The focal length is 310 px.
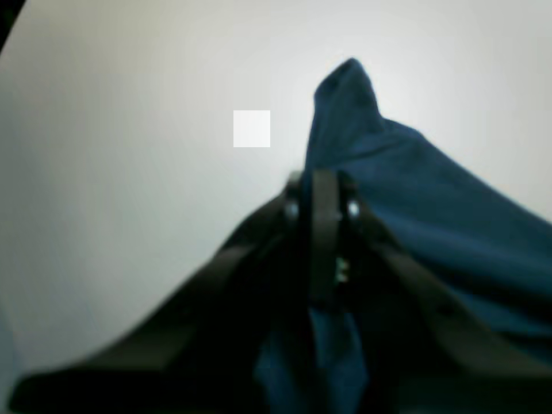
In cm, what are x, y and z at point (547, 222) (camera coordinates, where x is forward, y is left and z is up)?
(15.5, -15.0, -0.8)

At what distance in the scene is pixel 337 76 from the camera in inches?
7.23

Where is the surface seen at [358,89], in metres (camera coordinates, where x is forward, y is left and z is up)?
(0.175, -0.048, 0.067)

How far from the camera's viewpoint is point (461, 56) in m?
0.18

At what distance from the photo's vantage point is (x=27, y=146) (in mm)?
200

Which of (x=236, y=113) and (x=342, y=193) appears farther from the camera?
(x=236, y=113)

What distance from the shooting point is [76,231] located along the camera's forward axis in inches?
7.38

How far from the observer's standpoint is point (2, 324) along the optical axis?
184 mm

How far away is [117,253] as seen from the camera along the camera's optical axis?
183 mm

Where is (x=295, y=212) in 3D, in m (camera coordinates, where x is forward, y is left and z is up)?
(0.103, -0.007, -0.002)

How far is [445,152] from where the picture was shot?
0.553 ft

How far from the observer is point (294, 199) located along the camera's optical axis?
10.7 centimetres

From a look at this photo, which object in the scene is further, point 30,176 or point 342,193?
point 30,176

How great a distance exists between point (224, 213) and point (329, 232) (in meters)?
0.10

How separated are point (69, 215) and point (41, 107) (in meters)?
0.07

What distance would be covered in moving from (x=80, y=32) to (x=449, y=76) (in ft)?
0.76

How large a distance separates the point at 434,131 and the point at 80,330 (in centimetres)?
22.5

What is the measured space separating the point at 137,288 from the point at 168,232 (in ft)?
0.11

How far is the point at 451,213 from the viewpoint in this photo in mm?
157

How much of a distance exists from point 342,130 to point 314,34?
0.07 meters

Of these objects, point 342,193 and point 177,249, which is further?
point 177,249
